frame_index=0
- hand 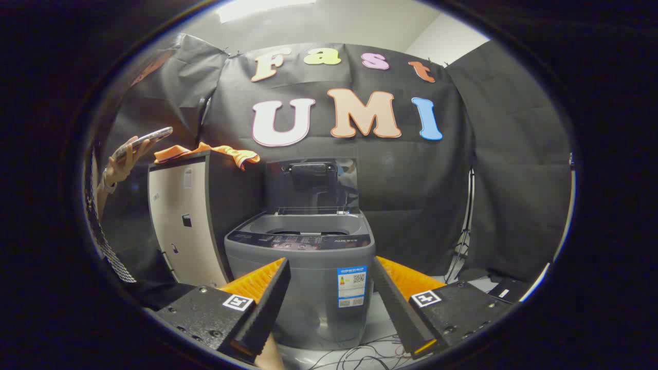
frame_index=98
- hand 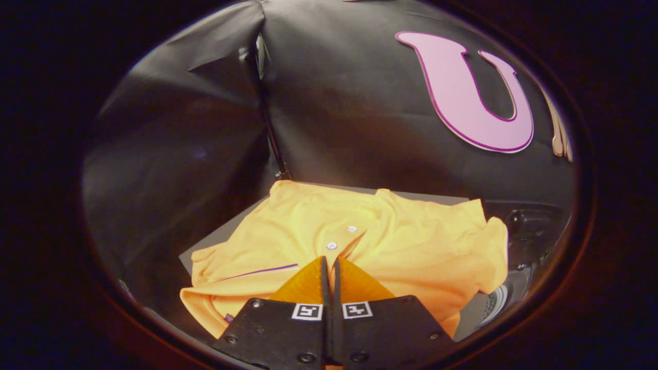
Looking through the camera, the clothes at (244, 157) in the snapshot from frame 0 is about 42.1 centimeters away.
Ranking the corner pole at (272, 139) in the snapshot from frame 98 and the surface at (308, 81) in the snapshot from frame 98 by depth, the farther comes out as the corner pole at (272, 139) in the snapshot from frame 98.
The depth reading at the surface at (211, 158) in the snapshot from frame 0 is 30.6 centimeters.
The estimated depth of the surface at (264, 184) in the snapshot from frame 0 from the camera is 61.9 centimeters.
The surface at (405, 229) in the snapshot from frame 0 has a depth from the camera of 71.5 centimeters.
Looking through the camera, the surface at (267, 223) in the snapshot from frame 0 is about 56.8 centimeters away.
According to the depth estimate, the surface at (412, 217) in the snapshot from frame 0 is 71.5 centimeters from the camera.
